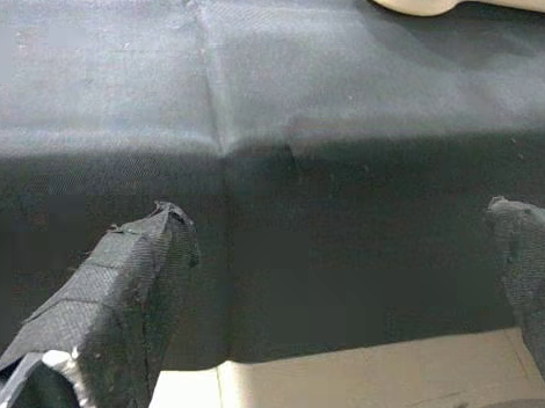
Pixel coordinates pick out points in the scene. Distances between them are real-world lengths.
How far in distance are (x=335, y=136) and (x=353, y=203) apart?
30 millimetres

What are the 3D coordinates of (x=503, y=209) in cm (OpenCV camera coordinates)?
(4.8, 0.1, 9.5)

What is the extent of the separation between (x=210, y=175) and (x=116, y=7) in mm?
89

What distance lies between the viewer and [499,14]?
22.9cm

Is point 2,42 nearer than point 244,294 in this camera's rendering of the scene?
Yes

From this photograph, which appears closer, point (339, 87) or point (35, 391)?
point (35, 391)

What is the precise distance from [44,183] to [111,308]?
107mm

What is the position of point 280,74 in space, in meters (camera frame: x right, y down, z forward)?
(0.003, -0.051, 0.182)

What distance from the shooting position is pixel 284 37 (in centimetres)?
19.6

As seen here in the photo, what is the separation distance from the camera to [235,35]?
0.193 meters

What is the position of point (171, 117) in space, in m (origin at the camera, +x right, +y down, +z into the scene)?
(-0.036, -0.031, 0.168)

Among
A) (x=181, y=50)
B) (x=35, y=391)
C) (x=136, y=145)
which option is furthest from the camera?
(x=181, y=50)

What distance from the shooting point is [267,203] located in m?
0.178

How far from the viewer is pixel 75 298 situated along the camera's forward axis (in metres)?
0.071

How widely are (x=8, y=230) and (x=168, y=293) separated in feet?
0.358

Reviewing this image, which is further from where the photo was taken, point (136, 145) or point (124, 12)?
point (124, 12)

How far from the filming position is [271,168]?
0.169 metres

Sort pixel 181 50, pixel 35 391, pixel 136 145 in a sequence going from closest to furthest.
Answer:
pixel 35 391 → pixel 136 145 → pixel 181 50

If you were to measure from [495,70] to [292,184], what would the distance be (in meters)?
0.109

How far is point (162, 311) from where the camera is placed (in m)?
0.089

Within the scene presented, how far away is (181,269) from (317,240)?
103 millimetres

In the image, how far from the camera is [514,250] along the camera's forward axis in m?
0.090

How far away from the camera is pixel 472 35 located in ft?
0.702
